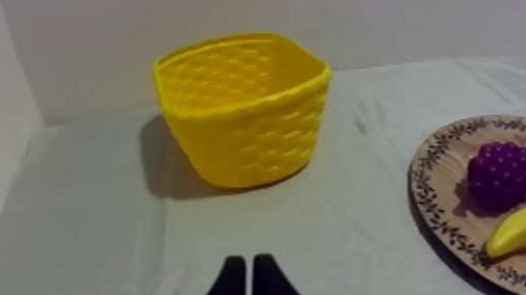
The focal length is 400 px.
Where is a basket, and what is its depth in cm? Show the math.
Position in the image: (253, 139)
Edge pixels: (168, 126), (327, 94)
Span in pixels = √((327 − 168)² + (126 − 94)²) = 162 px
True span ≈ 17.3 cm
Distance = focal length × true span ÷ span in pixels = 400 × 17.3 ÷ 162 = 42.7 cm
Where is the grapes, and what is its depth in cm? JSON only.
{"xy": [502, 172], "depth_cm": 33.9}
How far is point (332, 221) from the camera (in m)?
0.40
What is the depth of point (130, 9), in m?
0.59
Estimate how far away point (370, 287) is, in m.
0.33
